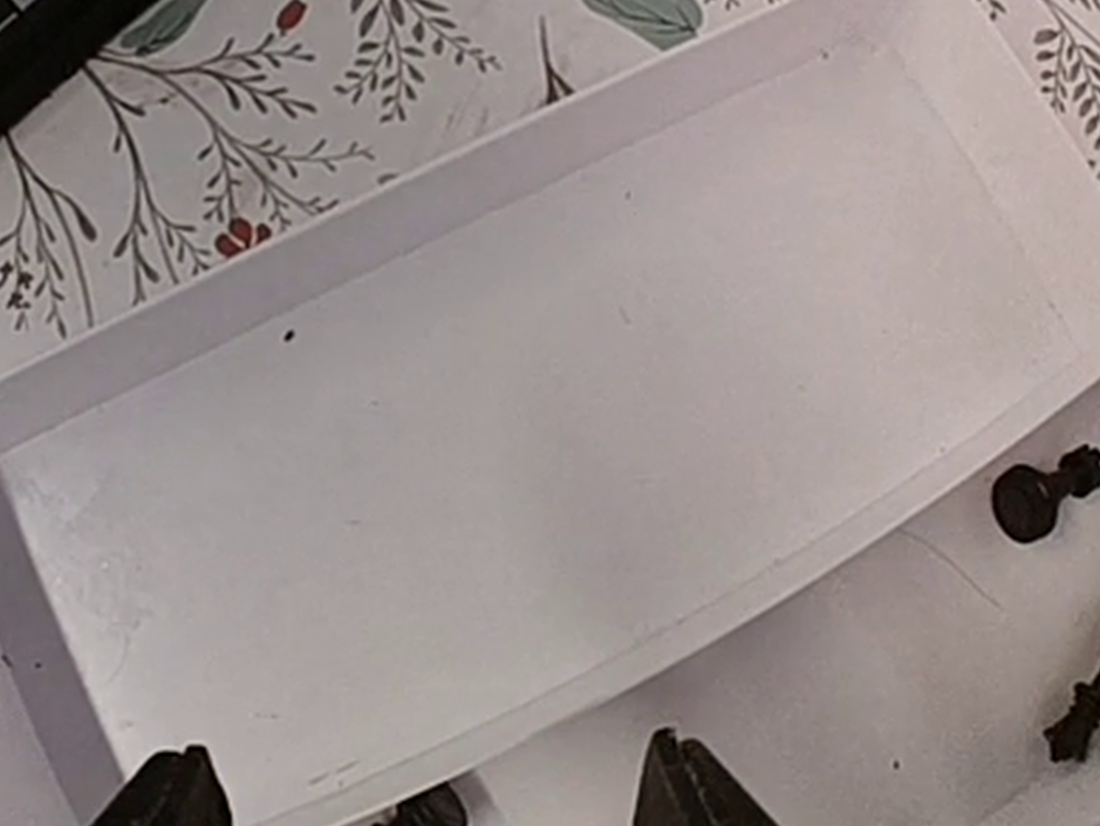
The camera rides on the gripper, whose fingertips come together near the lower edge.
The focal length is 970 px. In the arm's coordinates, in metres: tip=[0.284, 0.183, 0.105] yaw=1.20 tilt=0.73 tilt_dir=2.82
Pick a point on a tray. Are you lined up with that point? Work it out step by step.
Tray: at (691, 335)
Spot straight below the gripper: (446, 690)
Offset right in the image: about 0.056 m
Offset up in the image: about 0.072 m
Image right, in the arm's axes = (cos(yaw), sin(yaw)) = (cos(1.20), sin(1.20)) = (0.362, 0.932)
Image up, in the arm's axes = (-sin(yaw), cos(yaw)) = (-0.932, 0.362)
Move = offset right * image right + offset up * image up = 0.056 * (0.362, 0.932) + 0.072 * (-0.932, 0.362) = (-0.047, 0.078) m
Target = tip + move = (0.284, 0.183) + (-0.047, 0.078) = (0.237, 0.261) m
Length of the move = sqrt((-0.047)^2 + 0.078^2) = 0.091 m
Lined up (within 0.02 m)? 0.091 >= 0.02, so no
